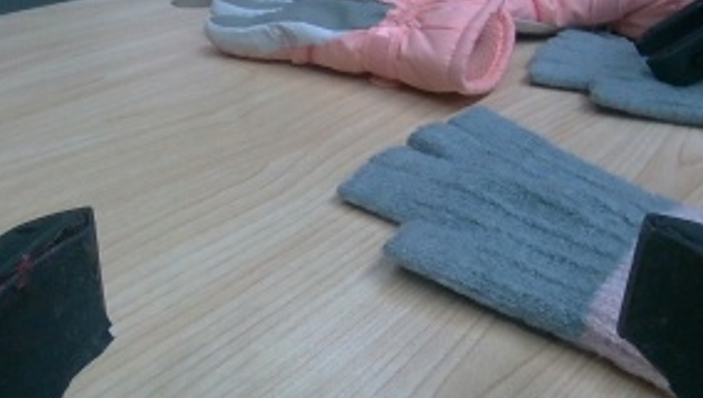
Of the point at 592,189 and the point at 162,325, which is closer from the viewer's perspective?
the point at 162,325

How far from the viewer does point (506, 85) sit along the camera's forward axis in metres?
0.326

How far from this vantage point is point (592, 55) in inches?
13.15

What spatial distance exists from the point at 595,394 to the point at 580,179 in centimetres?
9.8

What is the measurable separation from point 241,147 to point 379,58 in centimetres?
9.8

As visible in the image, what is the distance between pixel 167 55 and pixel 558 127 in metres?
0.250

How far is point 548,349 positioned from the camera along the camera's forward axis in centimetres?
16.4

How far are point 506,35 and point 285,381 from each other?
242mm

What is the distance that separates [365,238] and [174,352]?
81 mm

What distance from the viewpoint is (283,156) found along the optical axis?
251 mm

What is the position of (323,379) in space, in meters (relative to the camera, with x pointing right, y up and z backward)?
(-0.008, -0.051, -0.151)

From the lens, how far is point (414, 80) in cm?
29.7

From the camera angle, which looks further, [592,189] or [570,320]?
[592,189]

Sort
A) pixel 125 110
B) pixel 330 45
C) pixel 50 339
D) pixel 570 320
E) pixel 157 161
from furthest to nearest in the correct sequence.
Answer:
pixel 330 45 → pixel 125 110 → pixel 157 161 → pixel 570 320 → pixel 50 339

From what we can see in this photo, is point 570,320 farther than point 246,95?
No

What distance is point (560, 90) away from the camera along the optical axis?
32.1cm

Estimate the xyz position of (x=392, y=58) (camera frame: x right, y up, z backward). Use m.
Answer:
(0.022, 0.077, -0.299)

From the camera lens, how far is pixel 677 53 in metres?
0.293

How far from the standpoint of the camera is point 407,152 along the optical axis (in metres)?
0.233

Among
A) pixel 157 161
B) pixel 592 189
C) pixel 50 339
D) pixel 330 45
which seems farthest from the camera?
pixel 330 45

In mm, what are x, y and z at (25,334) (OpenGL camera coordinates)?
(-44, -19, -69)

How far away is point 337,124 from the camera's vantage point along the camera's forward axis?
279 millimetres
